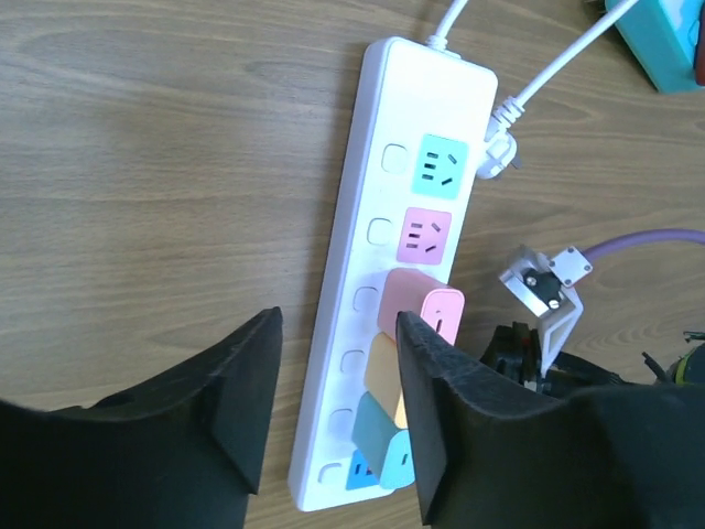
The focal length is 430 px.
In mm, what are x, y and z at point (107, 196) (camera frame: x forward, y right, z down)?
(213, -123, -37)

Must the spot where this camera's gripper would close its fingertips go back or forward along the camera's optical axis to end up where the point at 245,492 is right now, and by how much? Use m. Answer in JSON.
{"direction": "back", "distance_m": 0.047}

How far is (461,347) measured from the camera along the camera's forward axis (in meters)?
0.349

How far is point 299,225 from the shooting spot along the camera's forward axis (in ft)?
0.851

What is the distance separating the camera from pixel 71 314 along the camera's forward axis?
0.221 metres

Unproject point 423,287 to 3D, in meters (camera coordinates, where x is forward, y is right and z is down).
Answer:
(0.234, 0.037, 0.009)

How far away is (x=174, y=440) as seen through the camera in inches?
2.47

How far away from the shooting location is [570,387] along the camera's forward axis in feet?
0.895

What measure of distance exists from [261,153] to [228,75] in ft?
0.138

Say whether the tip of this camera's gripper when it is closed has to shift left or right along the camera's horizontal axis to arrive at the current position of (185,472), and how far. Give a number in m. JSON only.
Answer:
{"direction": "left", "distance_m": 0.021}

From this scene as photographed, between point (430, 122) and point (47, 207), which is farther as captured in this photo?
point (430, 122)

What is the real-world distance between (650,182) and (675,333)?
206mm

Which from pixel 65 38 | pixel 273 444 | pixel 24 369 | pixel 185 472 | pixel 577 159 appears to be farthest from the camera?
pixel 577 159

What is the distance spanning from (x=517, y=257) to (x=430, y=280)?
0.080 m

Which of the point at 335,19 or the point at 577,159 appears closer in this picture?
the point at 335,19

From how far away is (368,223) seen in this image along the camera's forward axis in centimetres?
24.3

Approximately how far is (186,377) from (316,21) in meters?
0.211

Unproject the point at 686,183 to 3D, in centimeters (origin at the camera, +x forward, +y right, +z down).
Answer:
(41.3, 32.1, -8.4)

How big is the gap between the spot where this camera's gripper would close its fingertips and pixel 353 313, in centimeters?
10.9

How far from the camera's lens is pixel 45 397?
22.8 centimetres

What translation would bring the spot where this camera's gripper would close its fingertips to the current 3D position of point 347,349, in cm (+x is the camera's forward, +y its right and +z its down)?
(11.5, 0.1, 3.2)

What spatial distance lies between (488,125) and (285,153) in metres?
0.129

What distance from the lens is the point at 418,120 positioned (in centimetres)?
23.8

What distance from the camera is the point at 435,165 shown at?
0.250 metres

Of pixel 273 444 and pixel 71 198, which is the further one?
pixel 273 444

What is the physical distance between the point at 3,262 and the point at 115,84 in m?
0.100

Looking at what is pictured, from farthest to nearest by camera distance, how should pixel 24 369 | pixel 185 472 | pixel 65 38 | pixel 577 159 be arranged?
pixel 577 159 → pixel 24 369 → pixel 65 38 → pixel 185 472
